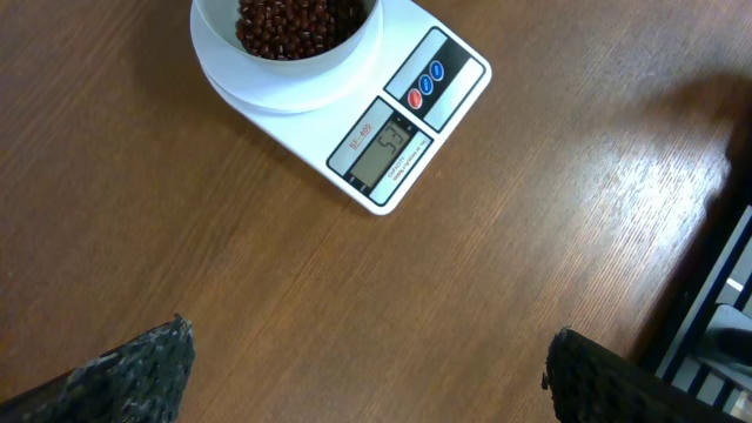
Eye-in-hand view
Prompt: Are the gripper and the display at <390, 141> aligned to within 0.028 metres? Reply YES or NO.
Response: YES

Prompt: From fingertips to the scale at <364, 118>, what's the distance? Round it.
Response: I'd put it at 0.22 metres.

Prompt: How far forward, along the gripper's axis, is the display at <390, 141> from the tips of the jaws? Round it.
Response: Roughly 0.22 metres ahead of the tips.

